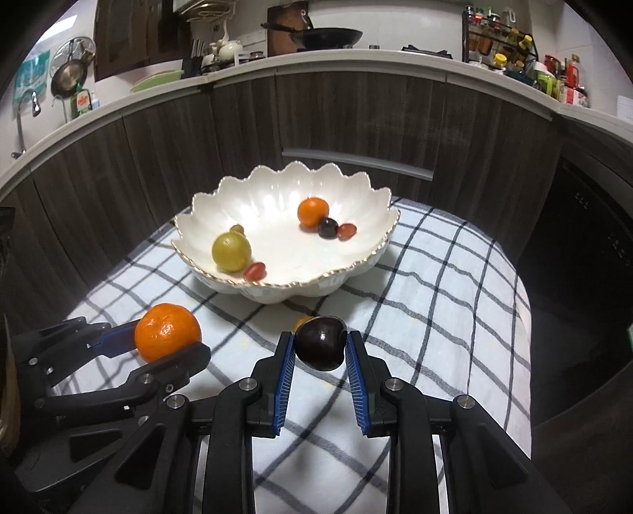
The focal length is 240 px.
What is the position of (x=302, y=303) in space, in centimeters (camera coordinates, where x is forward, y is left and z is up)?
(26.2, 1.9, -3.2)

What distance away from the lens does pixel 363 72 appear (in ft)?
1.837

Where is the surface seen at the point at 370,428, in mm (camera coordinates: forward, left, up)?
(64, -16, -48)

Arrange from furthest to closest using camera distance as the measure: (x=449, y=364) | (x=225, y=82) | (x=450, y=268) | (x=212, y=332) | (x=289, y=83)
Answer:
(x=225, y=82) → (x=289, y=83) → (x=450, y=268) → (x=212, y=332) → (x=449, y=364)

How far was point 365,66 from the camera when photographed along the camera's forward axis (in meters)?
0.541

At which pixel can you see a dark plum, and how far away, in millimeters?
[321,342], 107 millimeters

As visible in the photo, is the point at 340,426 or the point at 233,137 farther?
the point at 233,137

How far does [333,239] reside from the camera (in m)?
0.331

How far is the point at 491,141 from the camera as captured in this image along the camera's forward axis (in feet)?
1.698

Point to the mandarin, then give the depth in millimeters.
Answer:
[168, 332], 114 millimeters

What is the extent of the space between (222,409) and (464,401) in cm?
8.0

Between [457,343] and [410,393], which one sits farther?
[457,343]

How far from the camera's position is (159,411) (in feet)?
0.188

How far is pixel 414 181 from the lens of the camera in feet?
2.425

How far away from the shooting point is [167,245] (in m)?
0.346

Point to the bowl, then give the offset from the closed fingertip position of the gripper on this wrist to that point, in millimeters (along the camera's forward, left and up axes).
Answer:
(368, 198), offset (207, -69, 144)

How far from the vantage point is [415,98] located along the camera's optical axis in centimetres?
55.1

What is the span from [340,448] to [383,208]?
27.4 cm

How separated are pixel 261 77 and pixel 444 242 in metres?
0.884

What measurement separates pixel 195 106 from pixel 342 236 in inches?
39.58
